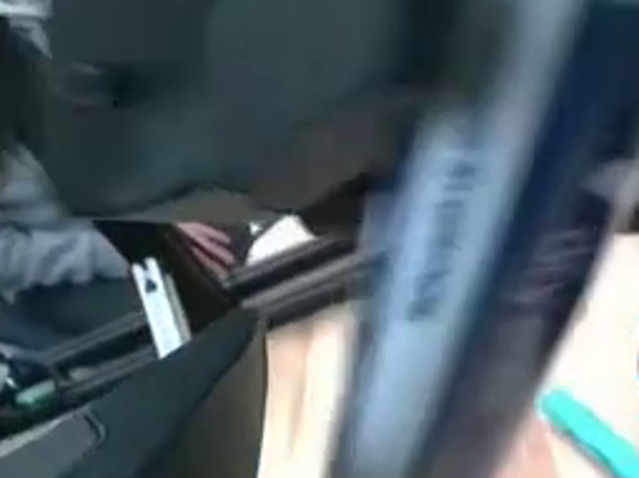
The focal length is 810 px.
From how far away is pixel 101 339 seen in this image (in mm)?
740

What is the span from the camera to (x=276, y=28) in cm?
7.0

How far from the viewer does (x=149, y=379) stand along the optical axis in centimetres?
8.6

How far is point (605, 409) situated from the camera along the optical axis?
45.4 centimetres

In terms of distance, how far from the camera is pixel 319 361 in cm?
60.9

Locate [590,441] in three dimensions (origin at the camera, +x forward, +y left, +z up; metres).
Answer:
(0.429, -0.144, -0.107)

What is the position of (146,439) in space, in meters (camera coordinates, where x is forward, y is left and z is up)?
(0.072, 0.015, -0.017)

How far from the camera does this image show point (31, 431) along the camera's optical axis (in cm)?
74.3

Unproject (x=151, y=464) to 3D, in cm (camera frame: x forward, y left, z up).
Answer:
(7.0, 1.4, -1.9)

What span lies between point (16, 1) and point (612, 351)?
1.436 feet

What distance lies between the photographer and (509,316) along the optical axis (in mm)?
73

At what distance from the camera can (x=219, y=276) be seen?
66.9 cm

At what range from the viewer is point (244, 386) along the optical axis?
9.5cm
